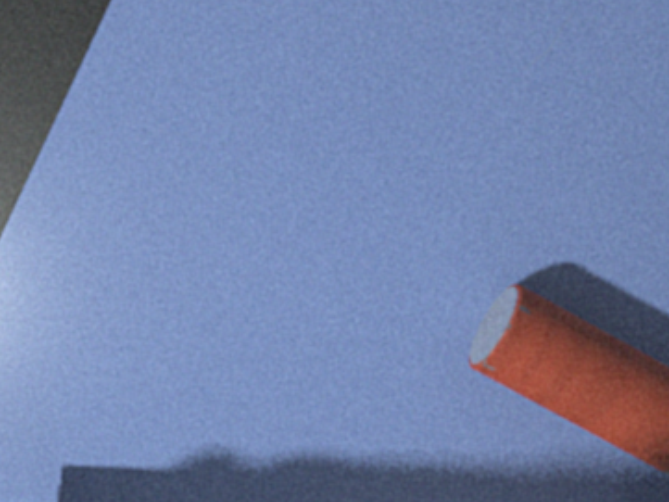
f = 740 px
<question>What's the camera depth reading for the battery at pixel 642,406?</question>
<answer>10.3 cm.</answer>
<question>Find the distance between point 234,276 and the camera.</question>
<answer>11.7 cm.</answer>
<question>what is distance of point 290,284 to the camera</question>
<answer>11.7 cm.</answer>
<question>Calculate the distance from point 36,345 to the battery at pixel 642,406.</question>
<answer>9.4 cm.</answer>
<question>What's the depth to point 412,126?</question>
<answer>11.3 cm.</answer>
